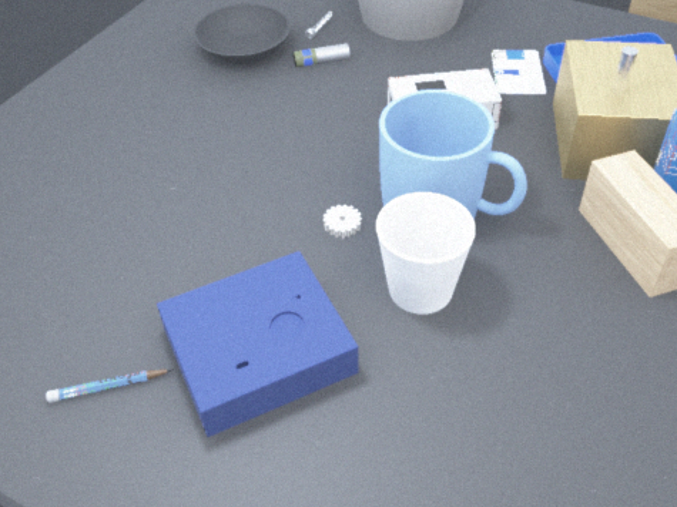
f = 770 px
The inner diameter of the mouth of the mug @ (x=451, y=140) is 3.5 in.
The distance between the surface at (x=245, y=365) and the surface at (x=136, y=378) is 3.6 in.
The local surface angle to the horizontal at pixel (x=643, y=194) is 0°.
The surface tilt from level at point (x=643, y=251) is 90°.
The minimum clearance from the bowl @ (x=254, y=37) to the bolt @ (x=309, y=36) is 1.0 in.
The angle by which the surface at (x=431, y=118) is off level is 89°.
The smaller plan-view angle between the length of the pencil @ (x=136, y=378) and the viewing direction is 77°.
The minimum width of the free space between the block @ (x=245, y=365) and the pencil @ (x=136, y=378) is 0.2 in.
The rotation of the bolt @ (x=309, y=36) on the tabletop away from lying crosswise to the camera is 63°.
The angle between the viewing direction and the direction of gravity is 42°.
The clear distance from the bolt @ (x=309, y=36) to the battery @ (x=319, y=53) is 1.5 in.
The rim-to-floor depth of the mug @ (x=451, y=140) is 3.8 in.
